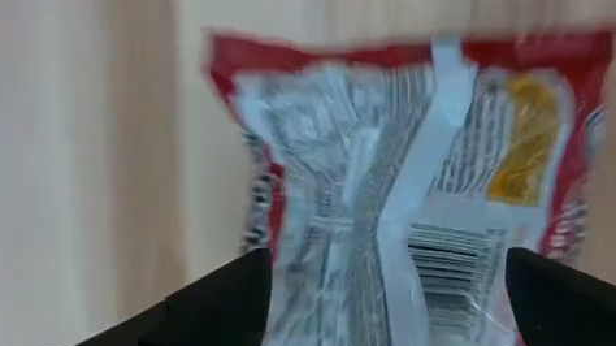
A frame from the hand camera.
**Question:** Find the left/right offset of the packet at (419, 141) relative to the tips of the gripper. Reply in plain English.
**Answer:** Looks like 0.4 in right.

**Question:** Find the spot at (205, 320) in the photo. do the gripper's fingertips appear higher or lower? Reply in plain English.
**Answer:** The gripper's fingertips are higher in the photo.

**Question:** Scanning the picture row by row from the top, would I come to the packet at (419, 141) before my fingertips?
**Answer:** Yes.

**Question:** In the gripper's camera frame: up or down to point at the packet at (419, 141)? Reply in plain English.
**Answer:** Nudge it up.

